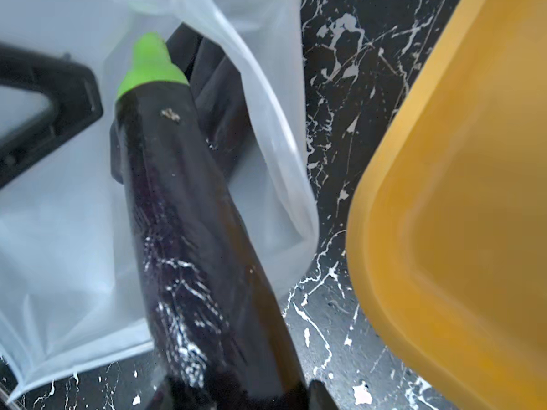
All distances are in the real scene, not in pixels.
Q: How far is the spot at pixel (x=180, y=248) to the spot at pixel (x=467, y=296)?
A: 16.2 centimetres
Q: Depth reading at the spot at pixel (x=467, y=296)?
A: 17.2 centimetres
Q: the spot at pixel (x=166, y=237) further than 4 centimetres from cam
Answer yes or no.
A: yes
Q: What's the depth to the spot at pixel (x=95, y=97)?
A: 9.1 centimetres
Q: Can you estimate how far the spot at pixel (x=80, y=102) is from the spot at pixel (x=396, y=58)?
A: 18.0 centimetres
